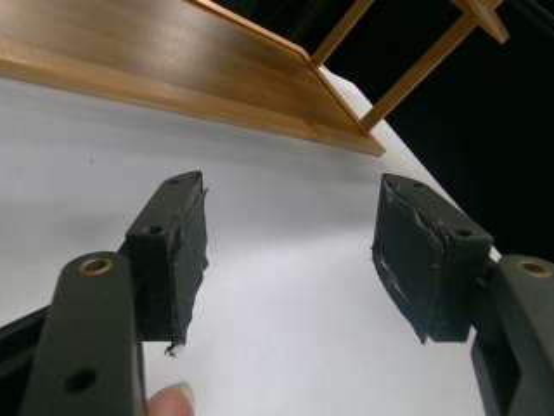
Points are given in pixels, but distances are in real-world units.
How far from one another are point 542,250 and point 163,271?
129.7 cm

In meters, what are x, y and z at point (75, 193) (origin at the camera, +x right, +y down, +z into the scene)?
(-0.093, -0.007, 0.171)

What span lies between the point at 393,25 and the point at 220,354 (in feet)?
4.97

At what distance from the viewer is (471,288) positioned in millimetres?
80

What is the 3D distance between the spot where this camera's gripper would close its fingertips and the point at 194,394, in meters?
0.10

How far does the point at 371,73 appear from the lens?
4.808 ft

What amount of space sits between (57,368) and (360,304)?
23.4 cm

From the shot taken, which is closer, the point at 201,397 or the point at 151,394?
the point at 151,394

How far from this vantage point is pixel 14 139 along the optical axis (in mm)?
169

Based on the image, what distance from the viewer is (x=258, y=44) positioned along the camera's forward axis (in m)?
0.48

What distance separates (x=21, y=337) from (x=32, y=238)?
0.10 metres

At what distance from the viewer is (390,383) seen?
228 mm

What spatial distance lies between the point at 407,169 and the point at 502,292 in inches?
20.35

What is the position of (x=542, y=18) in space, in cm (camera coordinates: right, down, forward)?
(75.5, -53.9, 107.7)

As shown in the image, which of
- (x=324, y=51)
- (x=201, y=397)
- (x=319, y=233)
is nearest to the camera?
(x=201, y=397)

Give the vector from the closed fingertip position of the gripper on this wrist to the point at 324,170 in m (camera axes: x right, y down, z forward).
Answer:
(0.044, -0.031, 0.257)

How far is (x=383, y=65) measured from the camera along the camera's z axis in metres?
1.43

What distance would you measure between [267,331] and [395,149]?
1.516ft

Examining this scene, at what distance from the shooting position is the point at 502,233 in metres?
1.16

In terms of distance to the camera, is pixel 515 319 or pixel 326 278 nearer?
pixel 515 319

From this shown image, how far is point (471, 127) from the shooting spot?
1198 mm

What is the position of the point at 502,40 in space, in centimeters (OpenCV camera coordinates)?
(24.7, -18.3, 41.4)

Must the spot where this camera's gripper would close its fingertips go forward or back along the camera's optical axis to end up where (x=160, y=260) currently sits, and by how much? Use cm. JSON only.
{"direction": "back", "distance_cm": 3.1}

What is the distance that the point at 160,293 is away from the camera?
80 mm

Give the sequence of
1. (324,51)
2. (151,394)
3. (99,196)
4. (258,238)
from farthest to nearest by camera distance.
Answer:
(324,51)
(258,238)
(99,196)
(151,394)

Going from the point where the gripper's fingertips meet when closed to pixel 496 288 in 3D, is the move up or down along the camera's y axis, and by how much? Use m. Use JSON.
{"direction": "down", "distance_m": 0.020}

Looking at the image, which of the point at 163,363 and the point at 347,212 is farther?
the point at 347,212
